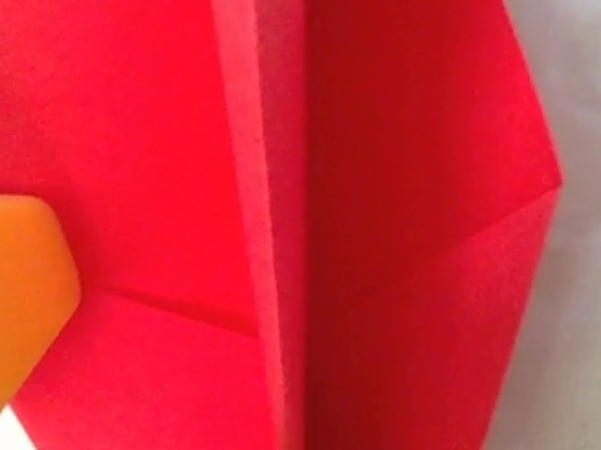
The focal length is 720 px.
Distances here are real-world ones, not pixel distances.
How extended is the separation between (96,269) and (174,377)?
20 mm

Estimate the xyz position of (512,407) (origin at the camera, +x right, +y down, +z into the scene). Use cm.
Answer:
(2.8, 2.5, 9.5)

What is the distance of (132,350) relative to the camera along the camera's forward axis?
0.11 meters

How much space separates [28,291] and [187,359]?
0.02 metres

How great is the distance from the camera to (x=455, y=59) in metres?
0.09

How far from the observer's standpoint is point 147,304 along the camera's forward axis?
0.340 ft

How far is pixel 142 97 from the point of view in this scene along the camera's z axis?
9.8 cm

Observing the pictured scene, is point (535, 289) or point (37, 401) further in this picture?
point (37, 401)

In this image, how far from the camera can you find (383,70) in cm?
8.8

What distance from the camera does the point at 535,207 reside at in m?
0.09

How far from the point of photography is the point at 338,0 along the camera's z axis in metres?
0.09

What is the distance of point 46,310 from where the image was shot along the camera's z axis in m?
0.10

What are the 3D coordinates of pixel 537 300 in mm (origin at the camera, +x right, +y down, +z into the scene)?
(31, 10, 93)

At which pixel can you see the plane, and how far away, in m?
[385,207], 0.090 m

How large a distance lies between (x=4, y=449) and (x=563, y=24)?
128 millimetres

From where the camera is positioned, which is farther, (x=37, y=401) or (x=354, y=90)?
(x=37, y=401)
